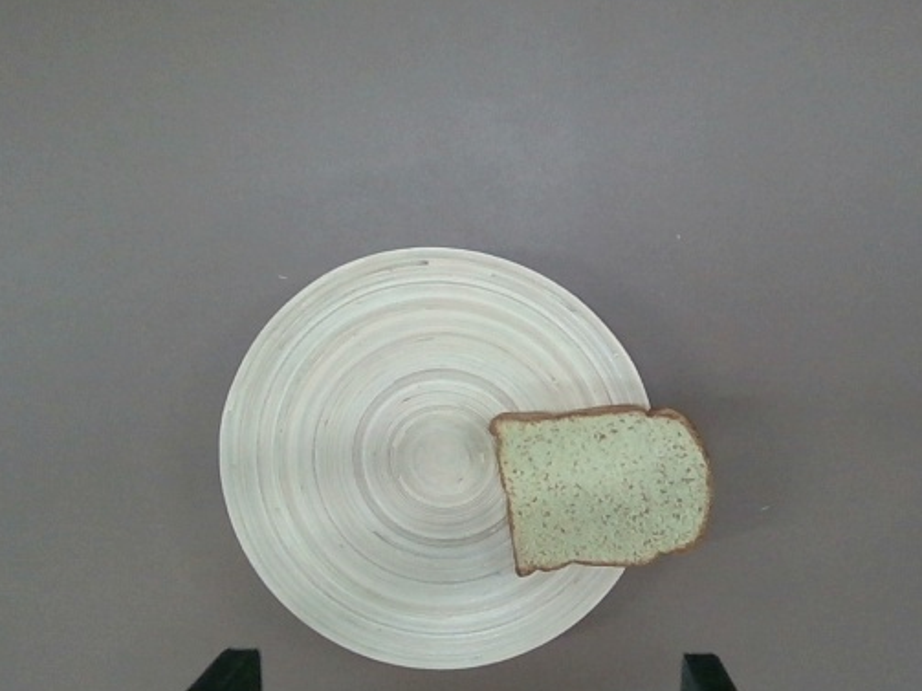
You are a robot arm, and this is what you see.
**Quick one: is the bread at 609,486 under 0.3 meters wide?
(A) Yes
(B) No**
(A) Yes

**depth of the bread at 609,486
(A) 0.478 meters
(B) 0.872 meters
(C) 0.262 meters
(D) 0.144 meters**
(A) 0.478 meters

